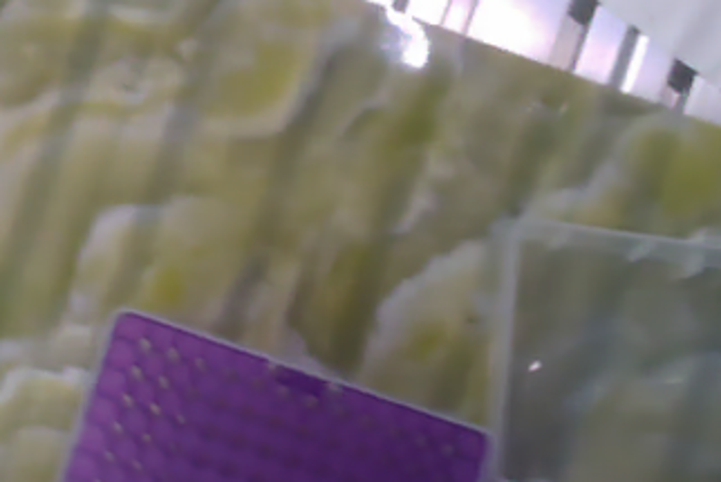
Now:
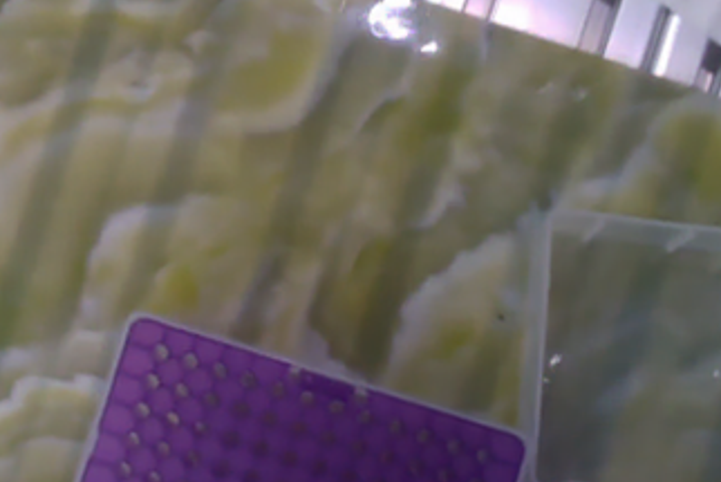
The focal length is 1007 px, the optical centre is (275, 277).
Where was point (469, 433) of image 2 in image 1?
[435, 429]
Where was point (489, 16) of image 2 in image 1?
[465, 32]
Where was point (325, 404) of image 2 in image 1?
[300, 399]
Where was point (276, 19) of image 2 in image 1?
[263, 30]
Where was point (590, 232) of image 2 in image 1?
[557, 240]
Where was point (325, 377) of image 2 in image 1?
[302, 373]
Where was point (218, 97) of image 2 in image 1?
[206, 104]
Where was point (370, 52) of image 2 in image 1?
[351, 64]
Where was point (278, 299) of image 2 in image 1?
[260, 298]
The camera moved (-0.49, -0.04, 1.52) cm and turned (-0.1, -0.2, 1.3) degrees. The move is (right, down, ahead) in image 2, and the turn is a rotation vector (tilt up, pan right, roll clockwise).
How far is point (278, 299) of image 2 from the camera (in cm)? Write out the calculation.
Match in image 1: (260, 298)
Lens distortion: small
With the camera's turn undone = (260, 298) rotated by (0.1, 0.2, -1.3) degrees = (264, 297)
Disparity in x = 264 - 278 = -14 px
Pixels from centre = 264 - 275 = -11 px
Depth = (focal length * move right - pixels from centre * move ahead) / disparity = (1007 * (-0.49) - (-11) * 1.52) / (-14) = (-493.43 - (-16.72)) / (-14) = -476.71 / (-14) = 34.1 cm
